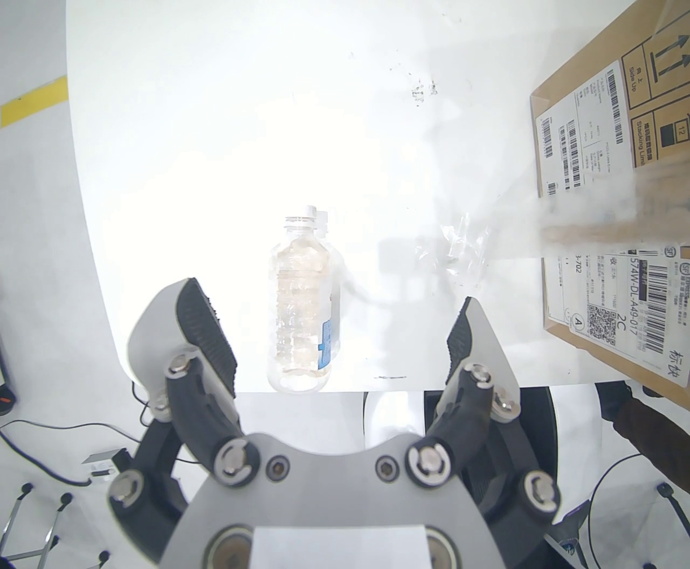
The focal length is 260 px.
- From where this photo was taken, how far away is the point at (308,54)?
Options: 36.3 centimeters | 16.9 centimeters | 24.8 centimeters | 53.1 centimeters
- 24.8 centimeters
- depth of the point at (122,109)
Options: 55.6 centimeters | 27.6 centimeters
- 27.6 centimeters
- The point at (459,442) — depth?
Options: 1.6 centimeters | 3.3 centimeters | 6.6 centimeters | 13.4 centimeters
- 6.6 centimeters
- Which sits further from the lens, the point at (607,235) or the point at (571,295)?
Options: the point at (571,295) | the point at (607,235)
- the point at (571,295)
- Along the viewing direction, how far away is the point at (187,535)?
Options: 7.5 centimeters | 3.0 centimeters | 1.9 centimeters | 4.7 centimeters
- 4.7 centimeters
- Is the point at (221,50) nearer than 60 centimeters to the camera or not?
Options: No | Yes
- Yes
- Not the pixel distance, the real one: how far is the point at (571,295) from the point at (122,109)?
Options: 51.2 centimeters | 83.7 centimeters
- 51.2 centimeters
